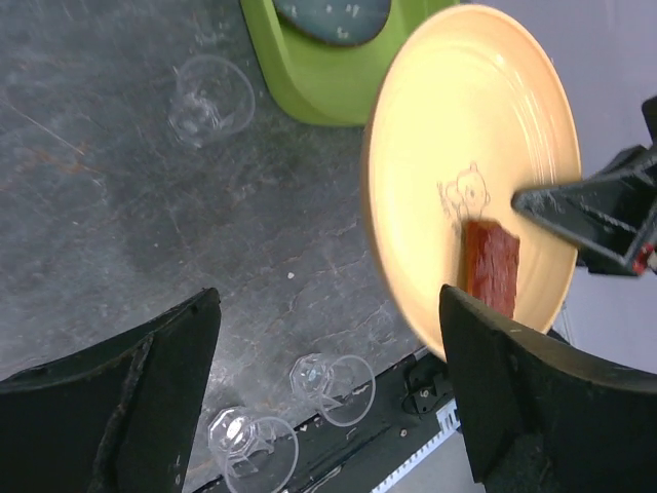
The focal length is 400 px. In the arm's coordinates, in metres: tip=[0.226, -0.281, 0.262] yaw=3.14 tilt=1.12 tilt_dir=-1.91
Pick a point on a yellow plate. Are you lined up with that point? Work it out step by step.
Yellow plate: at (470, 127)
Going straight down, the gripper lands at: (172, 304)
Gap right in the picture: about 0.121 m
Gap up in the picture: about 0.106 m
Picture right, in the arm's axes = (cos(yaw), sin(yaw)) = (cos(3.14), sin(3.14)) = (-1.000, 0.002)
Picture up, in the arm's axes = (-sin(yaw), cos(yaw)) = (-0.002, -1.000)
Move = gap right * picture right + gap up * picture up = 0.121 * (-1.000, 0.002) + 0.106 * (-0.002, -1.000) = (-0.121, -0.106) m
Goal = tip + move = (0.226, -0.281) + (-0.121, -0.106) = (0.105, -0.387) m
Length of the move = sqrt((-0.121)^2 + (-0.106)^2) = 0.161 m
Lined up (within 0.02 m)? 0.161 >= 0.02, so no
